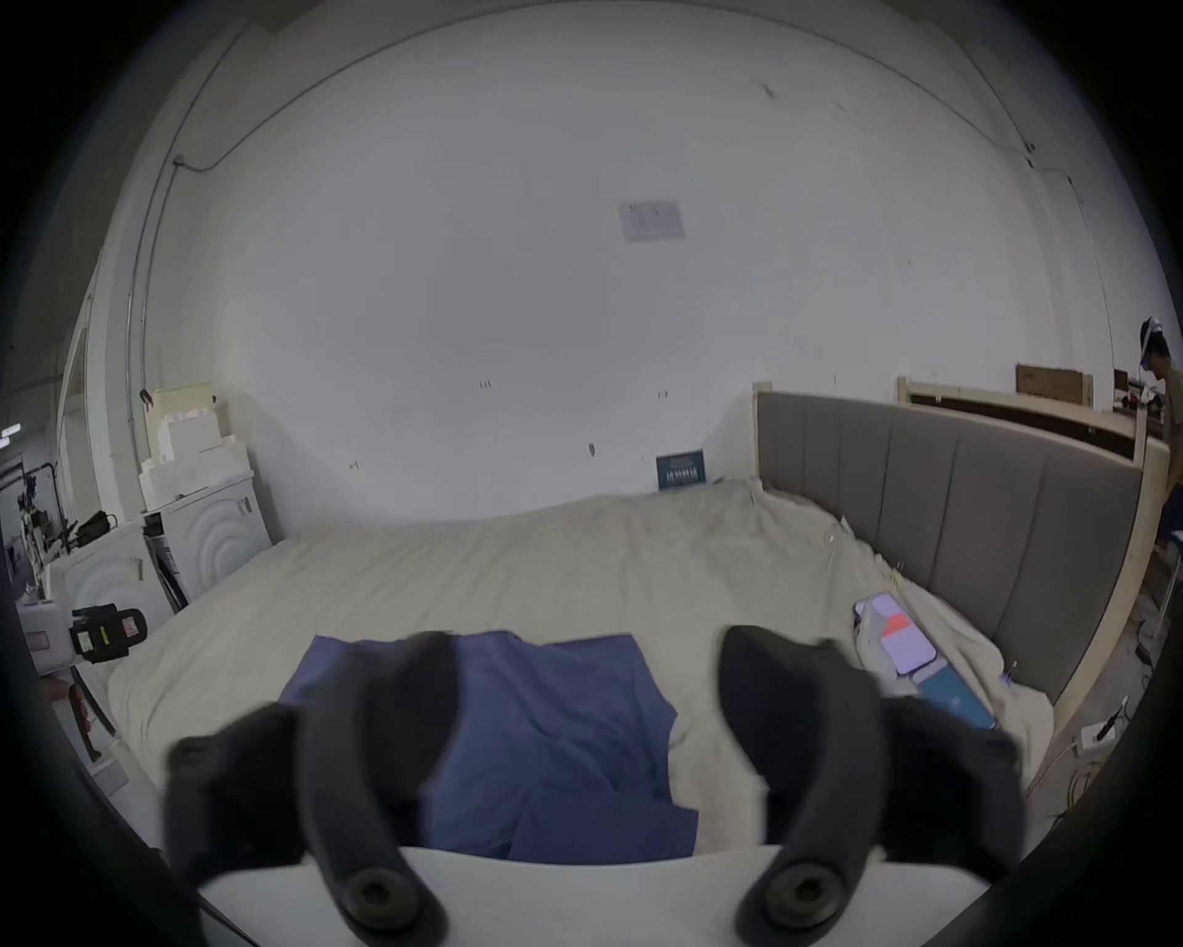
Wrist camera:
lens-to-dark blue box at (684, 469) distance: 49 inches.
